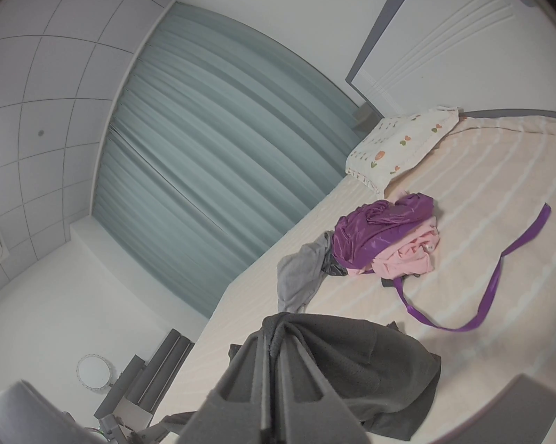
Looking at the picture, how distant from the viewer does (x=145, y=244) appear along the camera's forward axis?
216.8 cm

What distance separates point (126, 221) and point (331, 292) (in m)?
2.842

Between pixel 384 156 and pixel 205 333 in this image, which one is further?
pixel 205 333

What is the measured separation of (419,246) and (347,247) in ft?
0.549

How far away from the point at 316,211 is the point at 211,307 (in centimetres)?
221.3

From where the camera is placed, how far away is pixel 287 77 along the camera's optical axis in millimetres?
1280

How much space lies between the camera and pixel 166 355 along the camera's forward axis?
179.6 centimetres

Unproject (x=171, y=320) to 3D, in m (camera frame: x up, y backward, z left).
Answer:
(-1.454, -2.185, 1.596)

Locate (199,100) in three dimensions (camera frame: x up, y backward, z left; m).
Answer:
(1.146, -1.425, 0.705)

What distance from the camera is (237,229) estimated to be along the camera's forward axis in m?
1.847

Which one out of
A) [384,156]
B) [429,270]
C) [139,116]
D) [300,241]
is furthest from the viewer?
[139,116]

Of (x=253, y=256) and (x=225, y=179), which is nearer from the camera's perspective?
(x=225, y=179)

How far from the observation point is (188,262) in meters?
2.141

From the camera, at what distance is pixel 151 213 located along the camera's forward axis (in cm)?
195.2

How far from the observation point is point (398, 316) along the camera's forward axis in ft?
0.860

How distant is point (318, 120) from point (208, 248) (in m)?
1.726

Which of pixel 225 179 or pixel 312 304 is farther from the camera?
pixel 225 179

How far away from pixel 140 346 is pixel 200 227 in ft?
6.793

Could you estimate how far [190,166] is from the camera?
1.670m

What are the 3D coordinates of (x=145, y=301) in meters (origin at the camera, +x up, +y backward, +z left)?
(-1.144, -2.094, 1.948)

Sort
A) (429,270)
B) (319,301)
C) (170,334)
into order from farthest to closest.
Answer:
1. (170,334)
2. (319,301)
3. (429,270)

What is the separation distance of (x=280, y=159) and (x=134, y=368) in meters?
2.926

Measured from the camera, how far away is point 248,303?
90.5 centimetres
